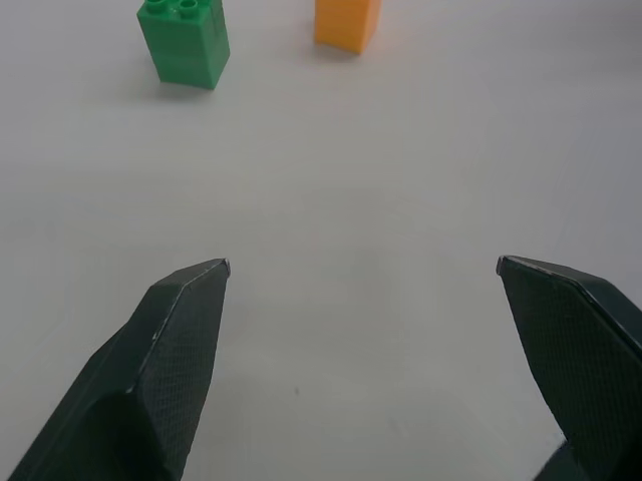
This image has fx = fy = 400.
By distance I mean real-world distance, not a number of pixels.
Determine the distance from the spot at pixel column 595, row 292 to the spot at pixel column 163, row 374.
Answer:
0.075 meters
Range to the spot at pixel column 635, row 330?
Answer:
0.061 meters
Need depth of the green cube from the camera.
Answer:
0.186 meters
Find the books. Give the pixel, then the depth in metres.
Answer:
Can't see any books
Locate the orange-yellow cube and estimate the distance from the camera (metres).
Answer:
column 345, row 23, 0.209 meters
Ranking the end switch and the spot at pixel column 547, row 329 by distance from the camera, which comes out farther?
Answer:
End switch not visible
